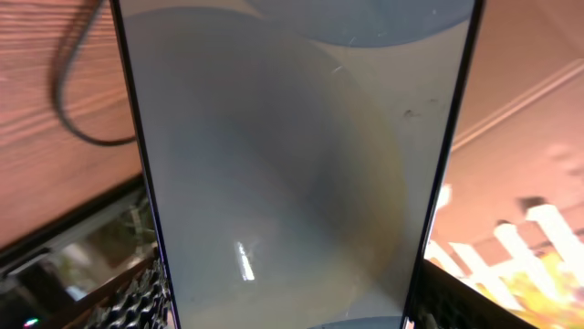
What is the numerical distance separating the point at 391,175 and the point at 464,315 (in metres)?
0.035

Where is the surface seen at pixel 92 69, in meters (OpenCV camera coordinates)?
(-0.133, -0.063, 0.195)

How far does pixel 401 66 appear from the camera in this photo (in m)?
0.063

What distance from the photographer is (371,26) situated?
61 millimetres

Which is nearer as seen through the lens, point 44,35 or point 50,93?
point 44,35

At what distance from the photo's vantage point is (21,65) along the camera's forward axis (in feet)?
0.508

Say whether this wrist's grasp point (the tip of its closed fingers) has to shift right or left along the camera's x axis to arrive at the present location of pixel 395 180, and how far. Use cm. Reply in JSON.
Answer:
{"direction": "right", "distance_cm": 2.7}

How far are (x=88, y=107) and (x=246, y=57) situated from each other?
0.705ft

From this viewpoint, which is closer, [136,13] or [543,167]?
[136,13]

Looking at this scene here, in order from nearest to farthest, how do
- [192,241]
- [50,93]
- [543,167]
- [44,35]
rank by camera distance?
[192,241], [44,35], [50,93], [543,167]

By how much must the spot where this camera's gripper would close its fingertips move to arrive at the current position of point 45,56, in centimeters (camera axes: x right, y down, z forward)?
(-13.5, -9.3, 6.6)

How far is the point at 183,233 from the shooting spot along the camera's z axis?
0.266 feet

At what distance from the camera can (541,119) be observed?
73.3cm

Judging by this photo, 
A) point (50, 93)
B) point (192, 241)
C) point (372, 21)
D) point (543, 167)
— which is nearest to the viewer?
point (372, 21)

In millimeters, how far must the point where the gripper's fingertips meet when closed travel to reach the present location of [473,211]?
991

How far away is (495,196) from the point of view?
0.859 m

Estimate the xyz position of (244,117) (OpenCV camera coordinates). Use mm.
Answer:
(-11, -11, 69)

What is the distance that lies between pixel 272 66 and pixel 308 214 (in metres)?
0.038

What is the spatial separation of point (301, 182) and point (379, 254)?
31 millimetres

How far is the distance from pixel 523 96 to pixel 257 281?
0.890 metres

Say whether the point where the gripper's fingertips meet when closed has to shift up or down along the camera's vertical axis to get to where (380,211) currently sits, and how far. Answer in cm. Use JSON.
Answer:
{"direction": "up", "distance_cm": 2.2}

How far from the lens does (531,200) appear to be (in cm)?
82.4

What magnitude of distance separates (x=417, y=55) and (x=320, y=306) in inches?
2.92

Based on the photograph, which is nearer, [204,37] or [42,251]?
[204,37]

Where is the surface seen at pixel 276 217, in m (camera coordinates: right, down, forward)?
(-0.004, 0.014, 0.079)

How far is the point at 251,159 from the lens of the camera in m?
0.072

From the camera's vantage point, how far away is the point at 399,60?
0.063 metres
